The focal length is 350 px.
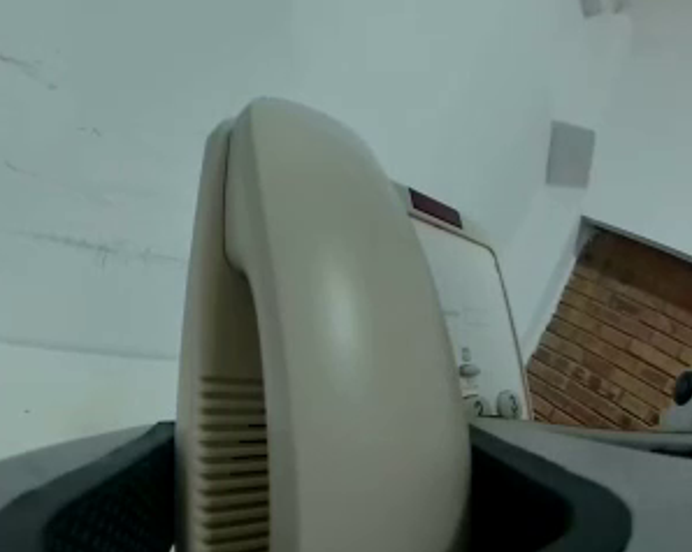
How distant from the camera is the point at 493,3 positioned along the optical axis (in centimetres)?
61.4

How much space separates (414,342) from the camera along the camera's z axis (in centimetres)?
7.3

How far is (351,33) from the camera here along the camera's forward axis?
0.432m

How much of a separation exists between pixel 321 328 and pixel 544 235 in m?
1.315

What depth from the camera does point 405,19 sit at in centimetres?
48.2

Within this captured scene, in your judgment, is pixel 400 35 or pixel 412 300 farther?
pixel 400 35

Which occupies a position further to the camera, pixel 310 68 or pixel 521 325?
pixel 521 325

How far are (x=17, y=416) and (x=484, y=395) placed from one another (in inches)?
14.68

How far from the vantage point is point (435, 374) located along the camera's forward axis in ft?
0.236

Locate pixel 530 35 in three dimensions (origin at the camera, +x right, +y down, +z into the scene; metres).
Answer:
(0.503, -0.623, 0.765)

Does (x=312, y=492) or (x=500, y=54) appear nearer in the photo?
(x=312, y=492)

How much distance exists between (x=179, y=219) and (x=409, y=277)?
0.375m

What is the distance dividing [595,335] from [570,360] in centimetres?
13.7

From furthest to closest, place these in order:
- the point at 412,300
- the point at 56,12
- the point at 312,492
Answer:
the point at 56,12, the point at 412,300, the point at 312,492

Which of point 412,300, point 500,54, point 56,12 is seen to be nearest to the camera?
point 412,300

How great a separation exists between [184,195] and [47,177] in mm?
152

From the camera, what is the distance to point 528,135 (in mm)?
952

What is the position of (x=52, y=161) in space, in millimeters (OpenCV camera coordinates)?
(-285, -111, 263)

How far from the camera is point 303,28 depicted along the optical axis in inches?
15.06

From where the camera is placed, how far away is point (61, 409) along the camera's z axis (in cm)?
27.1

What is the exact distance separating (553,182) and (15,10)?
1.442 meters

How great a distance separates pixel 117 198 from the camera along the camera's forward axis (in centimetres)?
32.3

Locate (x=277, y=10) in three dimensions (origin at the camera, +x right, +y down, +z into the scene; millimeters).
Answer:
(-76, -320, 351)
